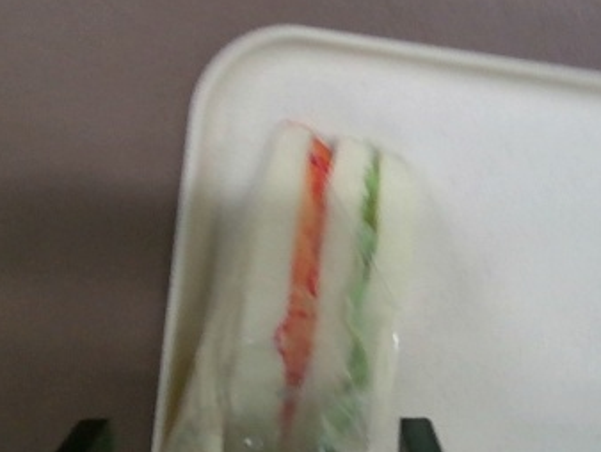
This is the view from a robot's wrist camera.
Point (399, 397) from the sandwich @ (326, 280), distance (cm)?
The segment joining point (399, 397) and the sandwich @ (326, 280) has a length of 6.0 cm.

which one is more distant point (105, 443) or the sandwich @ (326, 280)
In this photo, of point (105, 443) and the sandwich @ (326, 280), the more distant one is the sandwich @ (326, 280).

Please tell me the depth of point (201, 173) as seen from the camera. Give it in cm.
In this image, the depth of point (201, 173) is roughly 24.8 cm.

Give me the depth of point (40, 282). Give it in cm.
Measured from the camera, point (40, 282) is 26.7 cm away.

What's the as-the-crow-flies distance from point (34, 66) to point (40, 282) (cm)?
The estimated distance from point (40, 282) to point (34, 66) is 8.0 cm.

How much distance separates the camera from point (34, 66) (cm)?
From the look of it, point (34, 66) is 25.5 cm from the camera.

